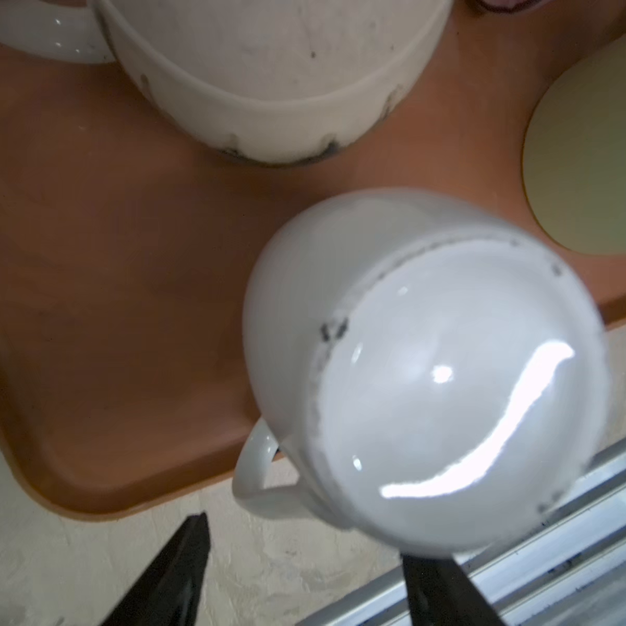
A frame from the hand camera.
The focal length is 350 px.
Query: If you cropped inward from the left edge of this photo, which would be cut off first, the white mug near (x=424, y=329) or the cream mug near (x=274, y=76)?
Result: the cream mug
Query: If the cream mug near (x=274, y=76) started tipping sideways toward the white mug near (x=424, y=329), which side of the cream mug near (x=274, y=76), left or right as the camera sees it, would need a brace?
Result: right
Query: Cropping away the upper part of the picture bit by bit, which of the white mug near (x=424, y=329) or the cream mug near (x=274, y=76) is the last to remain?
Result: the white mug
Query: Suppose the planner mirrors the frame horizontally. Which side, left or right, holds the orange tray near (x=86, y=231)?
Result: right
